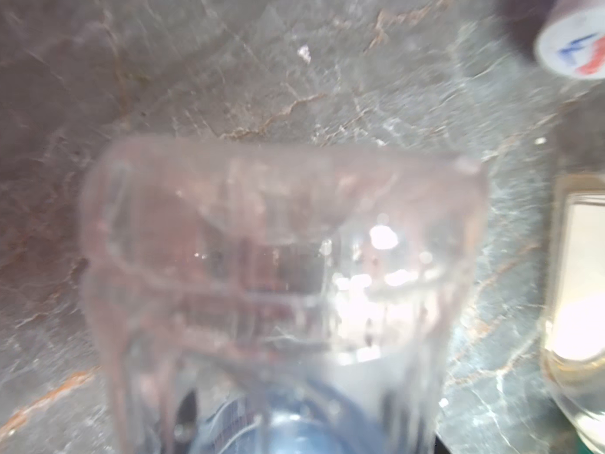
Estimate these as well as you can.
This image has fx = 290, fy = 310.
Need depth of the spot at (532, 82) from the camera. Give it in centimeters. No need to be exact. Reply in plain English.
14 cm, roughly.
Work out how far the spot at (532, 82) is from the spot at (489, 373). Give it in centimeters. No need to be exact. Reply in plain English.
It's about 13 cm.
depth of the spot at (558, 400)
Give it in centimeters. No need to be exact. Reply in plain English.
About 16 cm from the camera.
Given 6.3 cm, is the spot at (520, 287) nearer the camera than that? Reply YES or NO.
NO
So is the spot at (441, 21) further from the camera than 7.8 cm, would you say? Reply YES or NO.
YES
Is the distance from the camera to the spot at (589, 305) smaller than the distance from the camera to the spot at (392, 129)? Reply YES or NO.
NO
How far back from the lens is the spot at (489, 373)? Give it in centimeters. No need to be exact. Reply in plain English.
Around 15 cm.
From the spot at (520, 287), how far is the spot at (441, 21)? Give it in centimeters. No need to be exact. Reply in plain English.
Around 12 cm, point to point.
